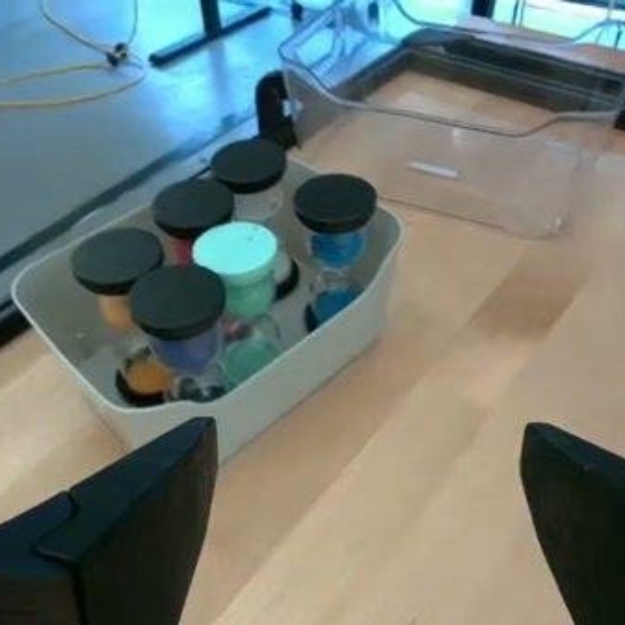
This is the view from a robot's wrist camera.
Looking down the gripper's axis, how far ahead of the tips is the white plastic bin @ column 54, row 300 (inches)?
Approx. 9.6 in.
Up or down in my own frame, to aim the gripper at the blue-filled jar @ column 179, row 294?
The gripper should go down.
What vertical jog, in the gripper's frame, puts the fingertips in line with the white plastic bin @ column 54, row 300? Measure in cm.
Move the gripper 4.3 cm down.
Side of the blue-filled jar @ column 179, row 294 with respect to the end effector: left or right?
Left for the blue-filled jar @ column 179, row 294.
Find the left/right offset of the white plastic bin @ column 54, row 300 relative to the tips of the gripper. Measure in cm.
Best guess: 16.2 cm left.
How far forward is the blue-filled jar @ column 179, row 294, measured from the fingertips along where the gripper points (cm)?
Looks like 18.2 cm.
